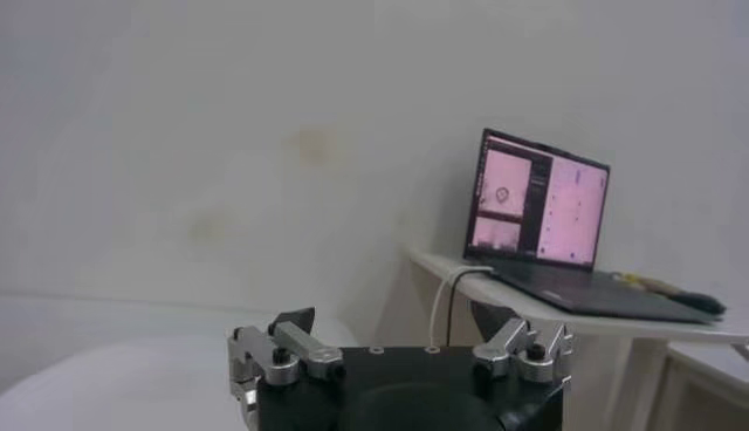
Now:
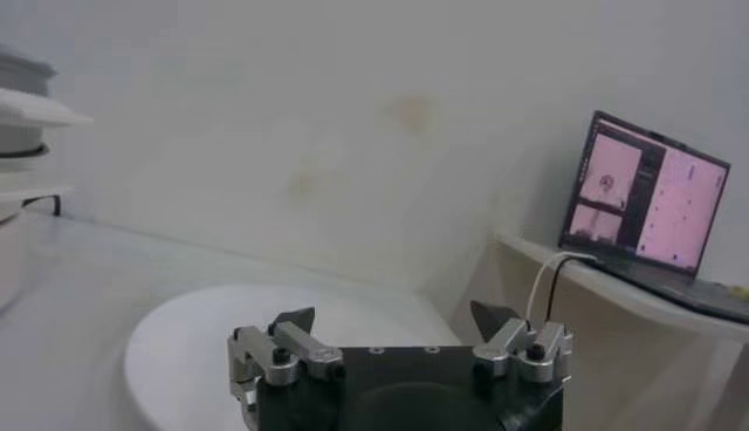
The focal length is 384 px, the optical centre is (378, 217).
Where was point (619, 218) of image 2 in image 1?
[518, 225]
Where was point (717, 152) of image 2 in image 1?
[599, 157]
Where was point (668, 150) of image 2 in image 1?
[555, 159]
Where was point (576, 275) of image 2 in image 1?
[469, 290]
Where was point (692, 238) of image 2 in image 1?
[585, 236]
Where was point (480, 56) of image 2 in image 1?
[372, 84]
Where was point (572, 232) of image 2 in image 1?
[475, 243]
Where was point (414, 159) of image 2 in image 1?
[317, 188]
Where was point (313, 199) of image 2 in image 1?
[214, 238]
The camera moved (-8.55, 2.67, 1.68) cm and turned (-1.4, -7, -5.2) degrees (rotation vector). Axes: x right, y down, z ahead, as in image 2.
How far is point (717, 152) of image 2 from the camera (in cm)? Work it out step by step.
In image 1: (599, 157)
Lens distortion: small
Corrected for the turn = (599, 157) rotated by (1.4, 7, 5.2) degrees = (673, 166)
Shift in x = 673 - 717 = -44 px
Pixels from centre = 673 - 378 = 295 px
Depth = (focal length · move right - pixels from centre · move ahead) / shift = (384 · (-8.55) - 295 · 1.68) / (-44) = (-3283.2 - 495.6) / (-44) = -3778.8 / (-44) = 85.9 cm
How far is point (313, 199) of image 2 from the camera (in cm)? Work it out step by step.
In image 1: (214, 238)
Lens distortion: small
Corrected for the turn = (214, 238) rotated by (1.4, 7, 5.2) degrees = (266, 216)
Shift in x = 266 - 313 = -47 px
Pixels from centre = 266 - 378 = -112 px
Depth = (focal length · move right - pixels from centre · move ahead) / shift = (384 · (-8.55) - (-112) · 1.68) / (-47) = (-3283.2 - (-188.16)) / (-47) = -3095.04 / (-47) = 65.9 cm
